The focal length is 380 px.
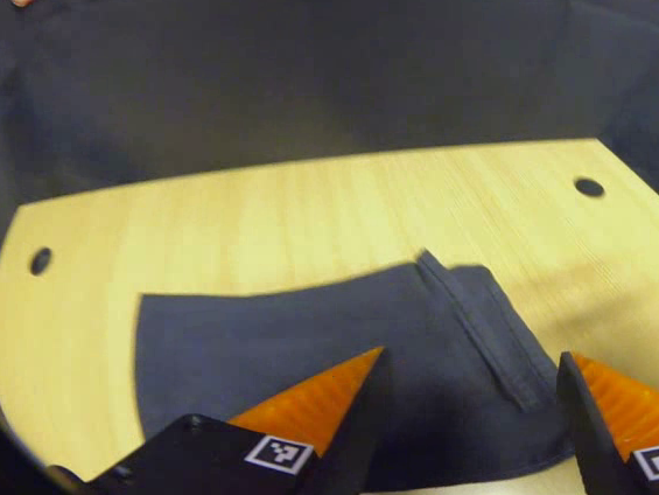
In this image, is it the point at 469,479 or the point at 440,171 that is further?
the point at 440,171

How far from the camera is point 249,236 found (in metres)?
0.509

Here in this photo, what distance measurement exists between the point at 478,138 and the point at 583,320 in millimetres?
389

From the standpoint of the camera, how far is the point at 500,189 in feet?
1.712

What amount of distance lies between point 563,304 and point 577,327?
1.53 inches

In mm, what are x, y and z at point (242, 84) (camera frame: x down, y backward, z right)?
(-241, -470, -141)

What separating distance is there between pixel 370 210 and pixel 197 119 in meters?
0.306

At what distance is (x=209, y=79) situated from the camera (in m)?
0.459

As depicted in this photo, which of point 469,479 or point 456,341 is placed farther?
point 456,341

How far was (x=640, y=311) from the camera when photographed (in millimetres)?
340

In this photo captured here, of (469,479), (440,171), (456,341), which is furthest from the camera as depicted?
(440,171)

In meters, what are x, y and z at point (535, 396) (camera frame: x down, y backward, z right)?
(0.167, -0.287, 0.175)

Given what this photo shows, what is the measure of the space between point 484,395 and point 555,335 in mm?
124

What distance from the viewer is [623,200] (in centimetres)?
47.9

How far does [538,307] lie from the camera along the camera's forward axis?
375 mm

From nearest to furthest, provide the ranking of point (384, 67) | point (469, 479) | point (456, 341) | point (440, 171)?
1. point (469, 479)
2. point (456, 341)
3. point (384, 67)
4. point (440, 171)

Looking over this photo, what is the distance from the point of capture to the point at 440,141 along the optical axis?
1.888ft

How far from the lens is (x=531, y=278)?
1.326 ft

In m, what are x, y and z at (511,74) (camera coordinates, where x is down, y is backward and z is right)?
(-0.296, -0.450, 0.253)

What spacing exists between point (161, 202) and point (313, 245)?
29.3cm

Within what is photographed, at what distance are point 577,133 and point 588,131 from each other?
0.023 meters

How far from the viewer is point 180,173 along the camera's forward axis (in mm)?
604

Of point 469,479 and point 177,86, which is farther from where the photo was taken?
point 177,86
